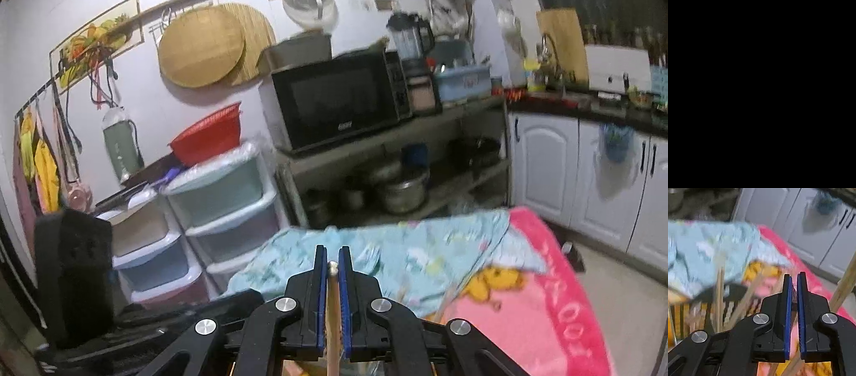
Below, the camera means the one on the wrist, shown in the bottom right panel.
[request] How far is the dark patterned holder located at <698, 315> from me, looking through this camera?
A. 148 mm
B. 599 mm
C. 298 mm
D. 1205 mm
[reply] C
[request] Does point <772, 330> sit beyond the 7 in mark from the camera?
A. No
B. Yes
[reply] A
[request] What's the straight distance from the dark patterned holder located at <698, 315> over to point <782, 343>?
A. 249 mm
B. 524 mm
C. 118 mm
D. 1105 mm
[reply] A
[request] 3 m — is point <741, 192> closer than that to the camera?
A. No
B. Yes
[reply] B
